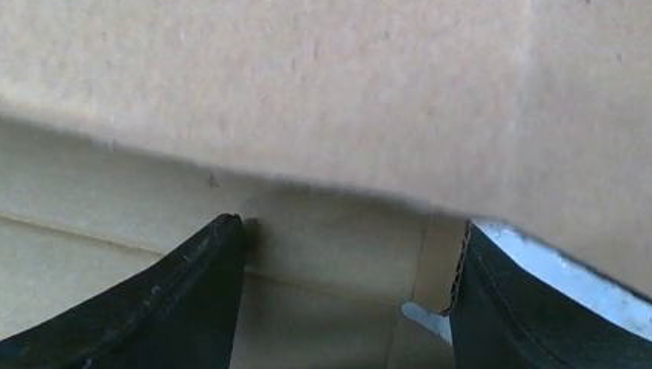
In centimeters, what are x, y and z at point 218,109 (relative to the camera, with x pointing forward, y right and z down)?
(6.2, -1.0, -0.7)

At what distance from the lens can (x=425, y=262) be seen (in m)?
0.154

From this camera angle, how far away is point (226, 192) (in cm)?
15.7

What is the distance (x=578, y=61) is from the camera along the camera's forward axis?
0.065 metres

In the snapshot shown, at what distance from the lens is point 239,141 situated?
0.200ft

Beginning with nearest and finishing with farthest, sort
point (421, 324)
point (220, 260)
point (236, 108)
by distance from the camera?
1. point (236, 108)
2. point (220, 260)
3. point (421, 324)

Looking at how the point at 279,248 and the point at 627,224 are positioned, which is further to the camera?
the point at 279,248

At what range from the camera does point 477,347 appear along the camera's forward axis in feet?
0.338

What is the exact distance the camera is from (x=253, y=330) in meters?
0.154

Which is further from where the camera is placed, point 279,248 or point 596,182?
point 279,248

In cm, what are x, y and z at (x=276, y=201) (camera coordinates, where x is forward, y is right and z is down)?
(15.6, -1.1, 0.4)

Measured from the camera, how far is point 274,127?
6.1cm

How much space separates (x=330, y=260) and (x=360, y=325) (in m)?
0.016

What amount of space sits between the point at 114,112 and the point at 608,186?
4.9cm

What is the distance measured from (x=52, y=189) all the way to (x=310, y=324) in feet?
0.225

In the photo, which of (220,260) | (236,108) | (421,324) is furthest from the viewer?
(421,324)

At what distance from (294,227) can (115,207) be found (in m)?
0.042

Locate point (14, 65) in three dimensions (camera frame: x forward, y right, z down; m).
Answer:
(0.068, -0.031, -0.012)

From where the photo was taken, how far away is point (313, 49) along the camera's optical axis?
6.3cm

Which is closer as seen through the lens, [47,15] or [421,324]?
[47,15]

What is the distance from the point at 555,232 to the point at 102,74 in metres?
0.047

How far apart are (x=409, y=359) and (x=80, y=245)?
0.264 feet

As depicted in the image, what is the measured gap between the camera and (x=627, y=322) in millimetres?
150
